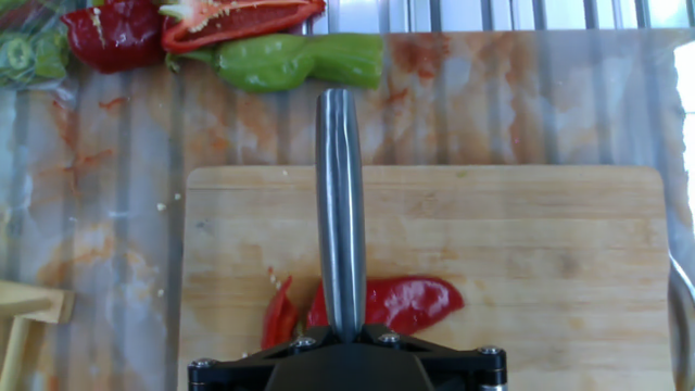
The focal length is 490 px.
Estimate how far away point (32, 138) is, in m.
0.38
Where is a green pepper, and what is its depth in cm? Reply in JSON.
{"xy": [293, 60], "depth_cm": 35.2}
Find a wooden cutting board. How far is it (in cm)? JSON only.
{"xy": [543, 250], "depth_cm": 34.3}
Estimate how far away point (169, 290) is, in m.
0.36
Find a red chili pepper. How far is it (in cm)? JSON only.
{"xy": [407, 302], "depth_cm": 32.5}
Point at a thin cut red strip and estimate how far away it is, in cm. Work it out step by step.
Pixel: (278, 318)
Opposite edges: (266, 311), (298, 315)
Size in the image = √((298 − 266)² + (315 − 311)²) = 32 px
Real size ≈ 2.2 cm
Depth = focal length × real size ÷ size in the image = 490 × 2.2 ÷ 32 = 33.7 cm
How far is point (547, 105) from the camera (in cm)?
37.3
